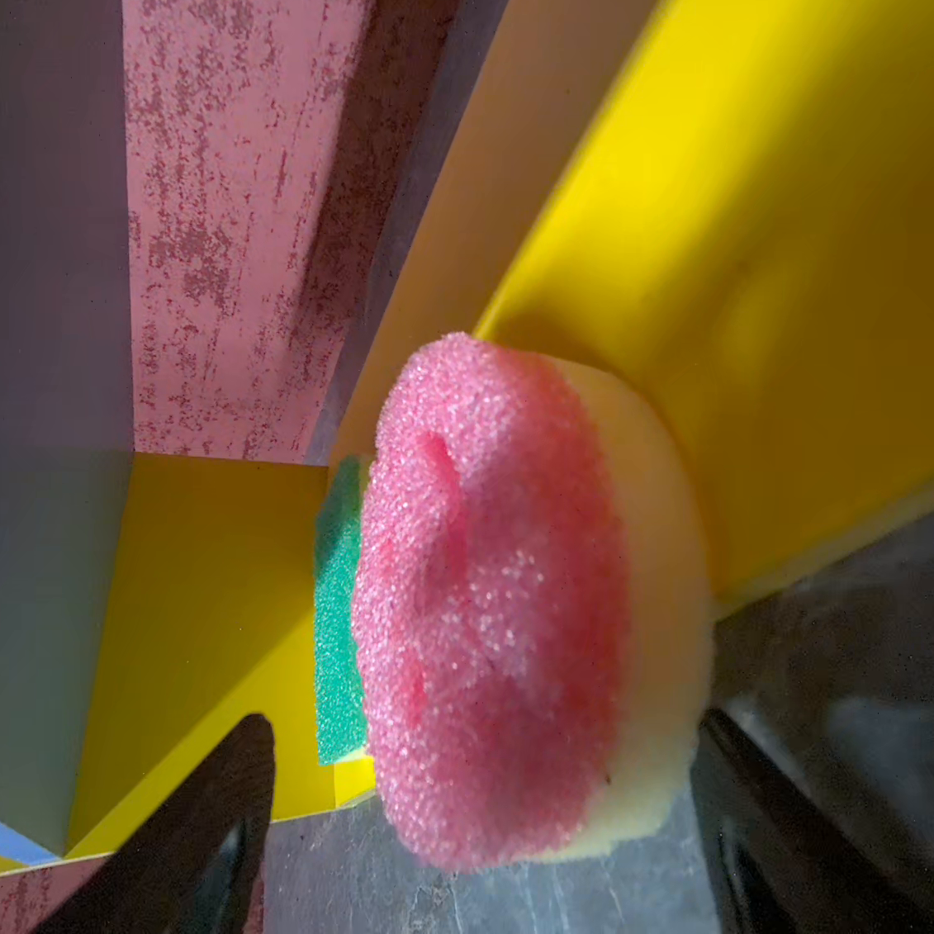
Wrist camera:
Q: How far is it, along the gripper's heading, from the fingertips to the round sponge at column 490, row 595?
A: About 1.4 cm along the axis.
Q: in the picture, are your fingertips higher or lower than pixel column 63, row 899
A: In the picture, the fingertips appear higher than pixel column 63, row 899.
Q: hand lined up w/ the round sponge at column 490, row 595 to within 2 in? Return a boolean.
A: true
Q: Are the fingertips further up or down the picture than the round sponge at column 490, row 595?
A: The fingertips are further down in the picture.
